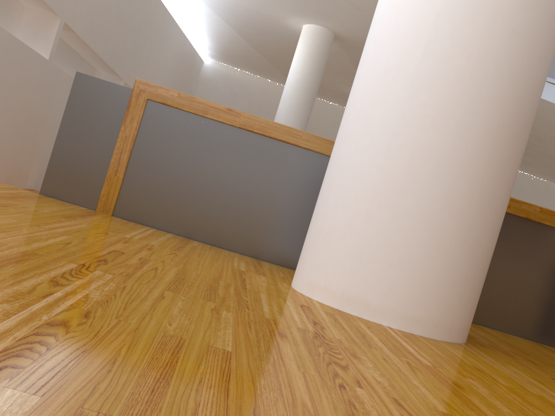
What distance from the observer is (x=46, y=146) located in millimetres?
4505

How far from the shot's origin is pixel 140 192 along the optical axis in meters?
2.02

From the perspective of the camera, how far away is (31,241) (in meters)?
1.11

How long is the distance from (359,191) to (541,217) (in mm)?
917

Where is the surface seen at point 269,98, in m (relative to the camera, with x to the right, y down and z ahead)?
(-0.14, -2.09, 12.92)

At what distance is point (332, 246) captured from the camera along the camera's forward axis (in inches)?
57.7

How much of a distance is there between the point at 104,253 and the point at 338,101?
11.7m

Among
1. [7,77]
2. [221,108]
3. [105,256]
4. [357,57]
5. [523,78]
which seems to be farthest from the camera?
[357,57]

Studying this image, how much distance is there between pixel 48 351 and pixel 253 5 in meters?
8.35

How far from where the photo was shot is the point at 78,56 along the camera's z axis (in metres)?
5.38

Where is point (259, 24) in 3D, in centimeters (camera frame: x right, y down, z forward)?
(-24, -249, 920)

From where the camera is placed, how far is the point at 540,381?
1269mm

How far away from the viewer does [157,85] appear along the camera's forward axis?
6.61 ft

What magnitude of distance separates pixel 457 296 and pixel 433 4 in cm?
62

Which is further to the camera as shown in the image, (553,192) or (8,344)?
(553,192)

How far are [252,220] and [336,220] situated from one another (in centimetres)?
61

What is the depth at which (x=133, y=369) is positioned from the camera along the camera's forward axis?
588 millimetres

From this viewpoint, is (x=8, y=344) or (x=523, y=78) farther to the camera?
(x=523, y=78)

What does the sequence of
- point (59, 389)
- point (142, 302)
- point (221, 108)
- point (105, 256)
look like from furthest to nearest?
point (221, 108)
point (105, 256)
point (142, 302)
point (59, 389)

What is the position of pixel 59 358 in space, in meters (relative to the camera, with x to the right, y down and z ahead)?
(-0.18, 0.12, 0.56)

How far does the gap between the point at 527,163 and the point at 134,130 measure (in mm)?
11592

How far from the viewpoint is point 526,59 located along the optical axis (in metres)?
1.42

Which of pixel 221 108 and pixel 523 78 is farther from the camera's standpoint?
pixel 221 108
